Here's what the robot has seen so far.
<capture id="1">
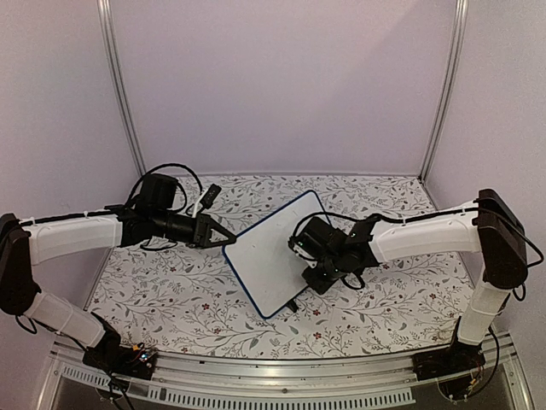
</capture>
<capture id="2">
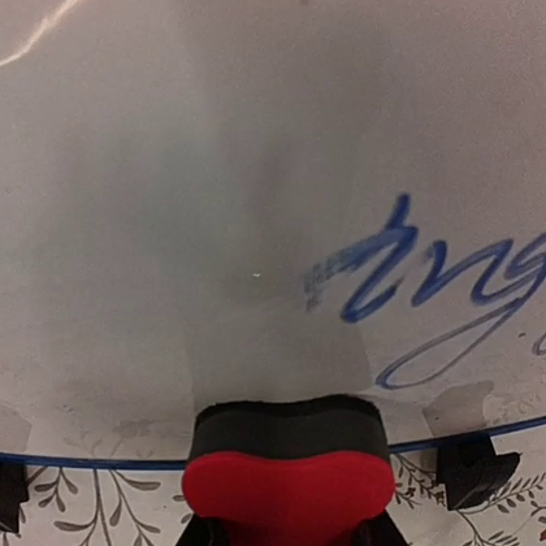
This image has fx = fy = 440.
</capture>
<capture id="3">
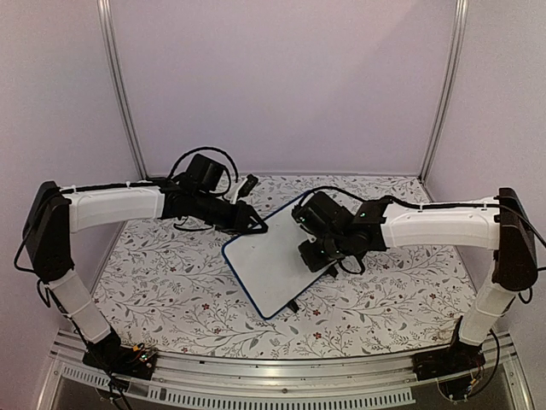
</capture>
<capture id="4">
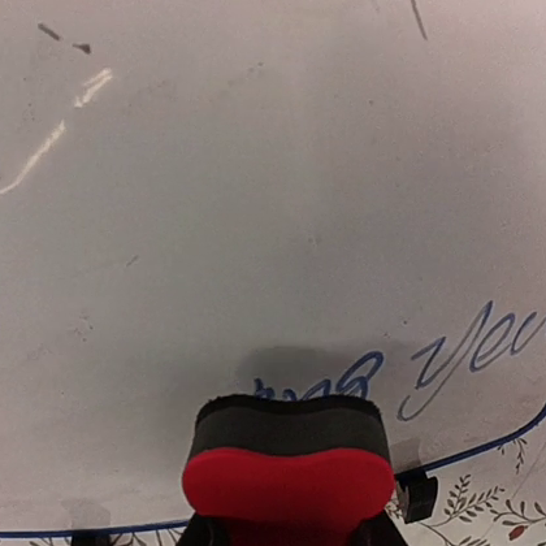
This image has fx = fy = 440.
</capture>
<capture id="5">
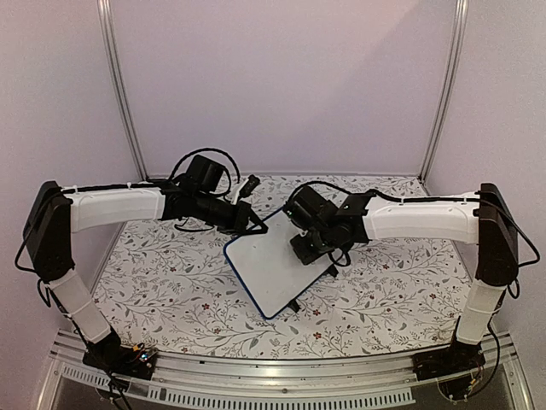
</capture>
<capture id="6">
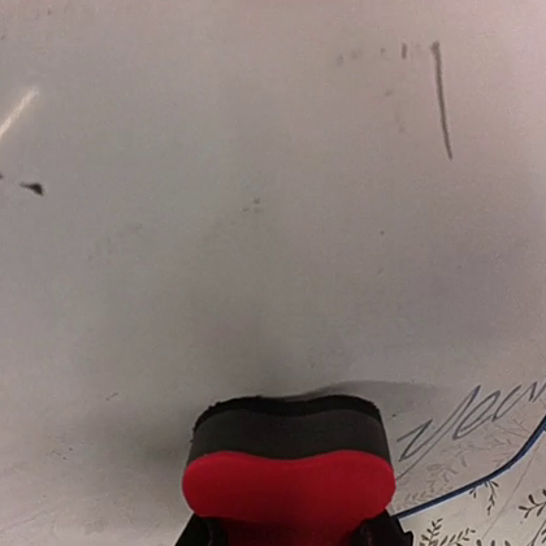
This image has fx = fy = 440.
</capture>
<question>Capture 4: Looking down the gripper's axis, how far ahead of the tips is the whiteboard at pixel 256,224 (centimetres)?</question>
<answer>1.7 centimeters</answer>
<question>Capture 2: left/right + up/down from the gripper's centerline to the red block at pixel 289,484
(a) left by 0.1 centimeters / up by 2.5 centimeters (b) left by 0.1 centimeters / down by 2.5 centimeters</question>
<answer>(a)</answer>
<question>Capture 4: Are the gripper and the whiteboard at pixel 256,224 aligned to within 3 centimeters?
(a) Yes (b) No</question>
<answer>(b)</answer>
